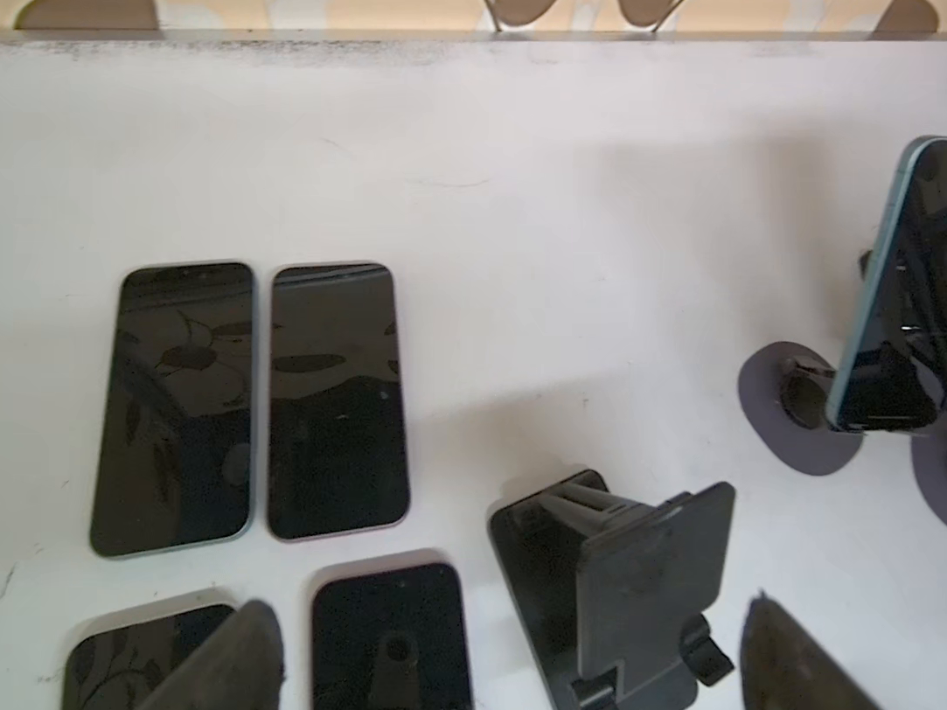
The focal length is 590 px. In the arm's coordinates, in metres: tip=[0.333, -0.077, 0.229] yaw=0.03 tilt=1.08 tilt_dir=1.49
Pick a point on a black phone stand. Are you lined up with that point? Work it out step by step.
Black phone stand: at (613, 565)
Spot straight below the gripper: (423, 691)
Offset right in the image ≈ 0.055 m
Offset up in the image ≈ 0.030 m
Image right, in the arm's axes = (cos(yaw), sin(yaw)) = (cos(0.03), sin(0.03)) = (1.000, 0.030)
Image up, in the arm's axes = (-sin(yaw), cos(yaw)) = (-0.030, 1.000)
Move = offset right × image right + offset up × image up = 0.055 × (1.000, 0.030) + 0.030 × (-0.030, 1.000) = (0.054, 0.032) m
New position = tip + move = (0.333, -0.077) + (0.054, 0.032) = (0.387, -0.045) m
Length of the move = √(0.054² + 0.032²) = 0.063 m
Lined up (within 0.02 m)? 0.063 ≥ 0.02, so no
